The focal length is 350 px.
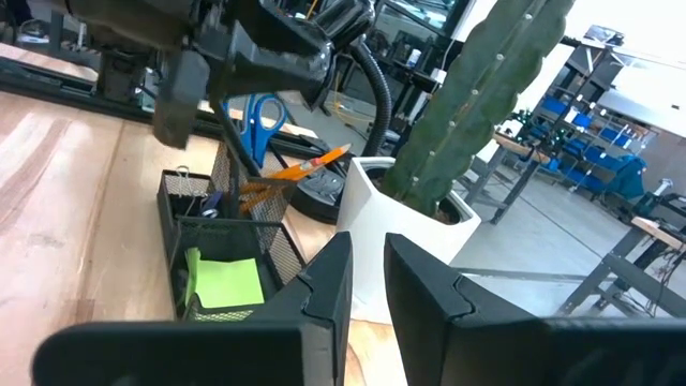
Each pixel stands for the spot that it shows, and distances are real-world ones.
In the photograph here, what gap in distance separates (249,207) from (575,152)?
18.492 ft

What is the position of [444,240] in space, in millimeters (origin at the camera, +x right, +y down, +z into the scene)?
(93, 45, 313)

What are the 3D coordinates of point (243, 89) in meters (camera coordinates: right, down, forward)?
(-0.069, -0.072, 0.247)

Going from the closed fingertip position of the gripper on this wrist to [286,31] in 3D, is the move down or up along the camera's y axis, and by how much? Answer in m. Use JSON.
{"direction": "up", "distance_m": 0.142}

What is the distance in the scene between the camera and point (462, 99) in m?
0.299

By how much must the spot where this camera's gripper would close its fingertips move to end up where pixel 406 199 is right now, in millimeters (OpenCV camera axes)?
(52, -9, 225)

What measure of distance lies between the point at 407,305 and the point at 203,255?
0.292m

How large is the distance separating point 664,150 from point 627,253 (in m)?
3.003

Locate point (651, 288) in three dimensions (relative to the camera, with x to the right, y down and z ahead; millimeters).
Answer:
(1932, 614, 2141)

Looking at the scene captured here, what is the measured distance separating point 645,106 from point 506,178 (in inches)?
89.17

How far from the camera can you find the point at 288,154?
2.143 feet

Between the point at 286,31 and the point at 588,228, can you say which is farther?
the point at 588,228

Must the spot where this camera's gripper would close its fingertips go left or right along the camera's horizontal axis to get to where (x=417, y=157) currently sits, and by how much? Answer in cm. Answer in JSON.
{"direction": "right", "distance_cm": 6.1}

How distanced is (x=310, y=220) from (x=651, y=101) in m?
5.528

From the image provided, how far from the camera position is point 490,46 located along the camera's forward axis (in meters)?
0.288

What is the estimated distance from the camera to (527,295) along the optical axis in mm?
2488

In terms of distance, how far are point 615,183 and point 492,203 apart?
8.275ft

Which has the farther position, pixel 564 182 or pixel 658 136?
pixel 564 182

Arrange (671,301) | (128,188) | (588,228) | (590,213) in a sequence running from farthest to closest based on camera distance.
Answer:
(590,213)
(588,228)
(671,301)
(128,188)

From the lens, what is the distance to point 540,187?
17.374ft

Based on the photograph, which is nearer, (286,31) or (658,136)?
(286,31)

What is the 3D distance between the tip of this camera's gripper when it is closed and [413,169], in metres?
0.230

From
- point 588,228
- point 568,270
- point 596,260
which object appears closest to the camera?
point 568,270

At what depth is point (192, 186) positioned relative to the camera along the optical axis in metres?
0.397

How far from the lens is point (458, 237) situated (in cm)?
32.1

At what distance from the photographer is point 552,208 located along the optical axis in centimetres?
505.0

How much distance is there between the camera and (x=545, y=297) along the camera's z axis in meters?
2.563
